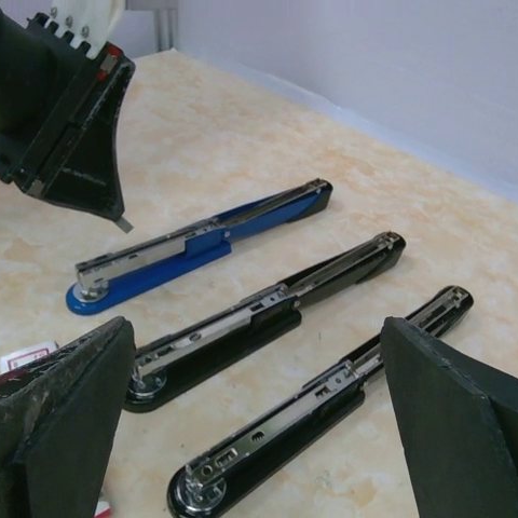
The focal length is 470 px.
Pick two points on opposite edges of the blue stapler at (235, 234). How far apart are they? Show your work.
True size ≈ 27.7 cm
Edge pixels: (66, 296), (327, 202)
Size in pixels = √((327 − 66)² + (296 − 202)²) = 277 px
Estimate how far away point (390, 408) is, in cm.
34.2
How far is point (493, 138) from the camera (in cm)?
58.4
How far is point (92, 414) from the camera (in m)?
0.111
